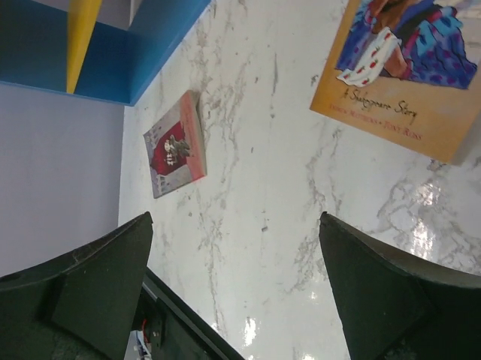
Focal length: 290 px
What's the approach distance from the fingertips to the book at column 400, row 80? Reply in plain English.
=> The approach-axis offset between the TCP and the book at column 400, row 80 is 8.8 centimeters.
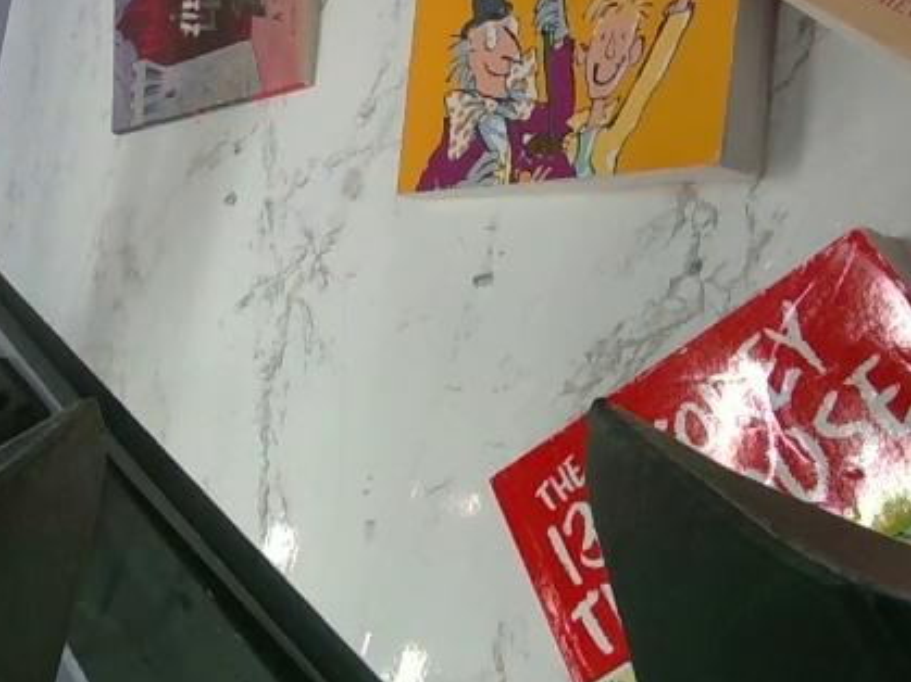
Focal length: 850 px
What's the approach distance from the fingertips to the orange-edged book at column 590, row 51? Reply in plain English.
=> The approach-axis offset between the TCP and the orange-edged book at column 590, row 51 is 13.3 centimeters.
